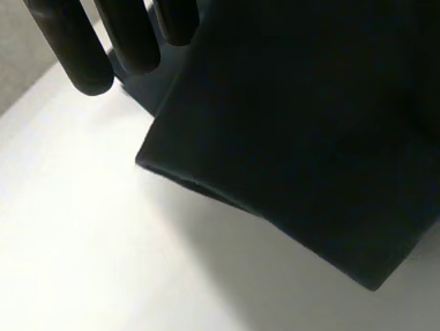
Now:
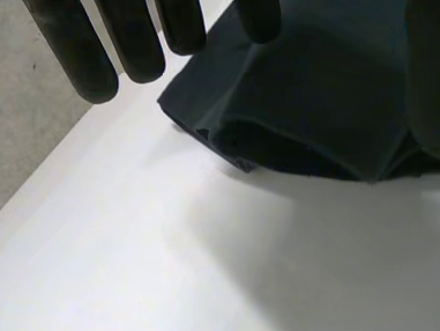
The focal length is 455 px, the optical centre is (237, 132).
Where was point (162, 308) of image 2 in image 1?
[81, 281]
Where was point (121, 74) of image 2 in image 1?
hidden
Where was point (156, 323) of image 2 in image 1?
[73, 297]
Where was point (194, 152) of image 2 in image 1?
[140, 116]
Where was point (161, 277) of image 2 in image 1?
[85, 247]
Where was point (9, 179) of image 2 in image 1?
out of view
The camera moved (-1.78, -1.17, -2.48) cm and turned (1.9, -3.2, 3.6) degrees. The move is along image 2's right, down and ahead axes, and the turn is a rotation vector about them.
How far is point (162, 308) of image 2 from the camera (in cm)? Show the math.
In image 1: (81, 281)
Lens distortion: small
Corrected for the turn = (81, 281) rotated by (-1.9, 3.2, -3.6) degrees = (117, 304)
Shift in x = 117 − 162 = -45 px
Pixels from centre = 117 − 237 = -120 px
Depth = (focal length × move right − pixels from centre × move ahead) / shift = (455 × (-1.78) − (-120) × (-2.48)) / (-45) = (-809.9 − 297.6) / (-45) = -1107.5 / (-45) = 24.6 cm
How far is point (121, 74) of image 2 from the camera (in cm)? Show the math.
In image 1: hidden, so can't triangulate
Estimated depth ≈ 69.3 cm
